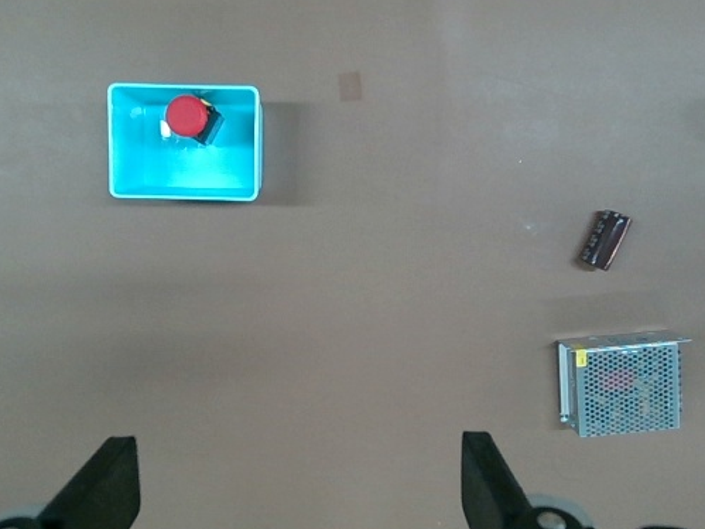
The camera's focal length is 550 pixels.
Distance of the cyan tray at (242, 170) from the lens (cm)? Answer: 59.2 cm
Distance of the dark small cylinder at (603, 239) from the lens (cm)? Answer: 57.7 cm
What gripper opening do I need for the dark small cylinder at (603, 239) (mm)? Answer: 34 mm
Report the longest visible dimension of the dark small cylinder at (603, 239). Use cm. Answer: 6.4 cm
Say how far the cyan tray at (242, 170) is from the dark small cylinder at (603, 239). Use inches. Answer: 15.4 in
